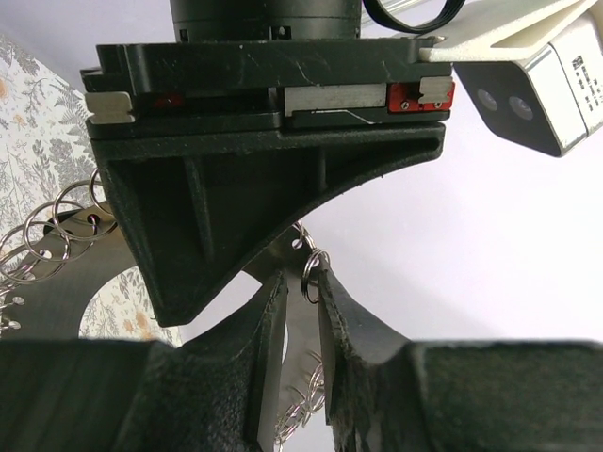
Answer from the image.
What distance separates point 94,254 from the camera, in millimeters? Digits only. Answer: 136
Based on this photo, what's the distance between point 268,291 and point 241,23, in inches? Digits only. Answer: 3.0
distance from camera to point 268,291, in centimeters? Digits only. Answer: 11.6
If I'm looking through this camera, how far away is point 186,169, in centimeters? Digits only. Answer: 10.8
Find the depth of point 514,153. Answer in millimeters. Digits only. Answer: 694
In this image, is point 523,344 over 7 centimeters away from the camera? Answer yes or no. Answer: No
